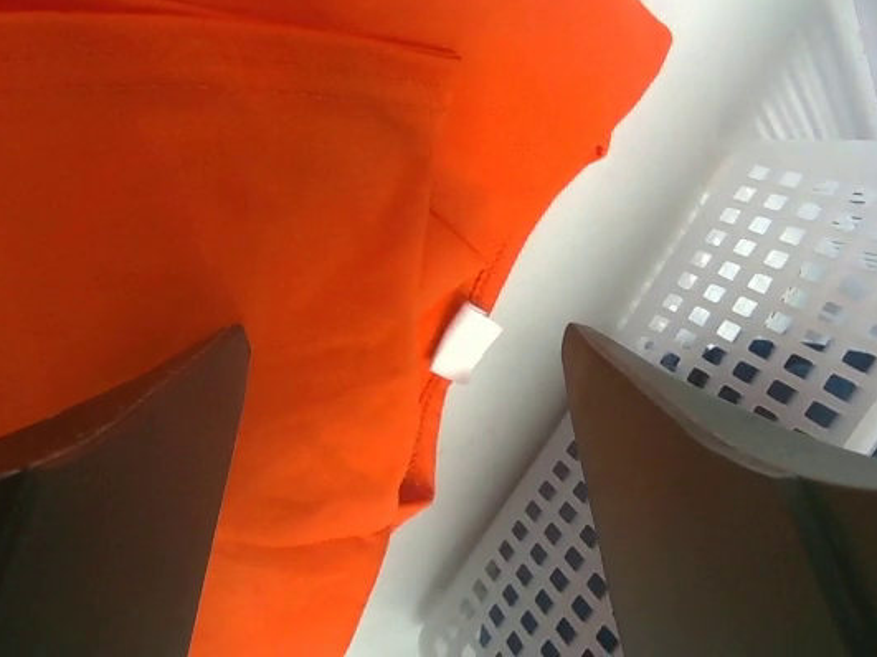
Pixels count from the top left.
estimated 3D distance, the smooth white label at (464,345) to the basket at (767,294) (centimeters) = 11.5
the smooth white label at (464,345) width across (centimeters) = 2.6
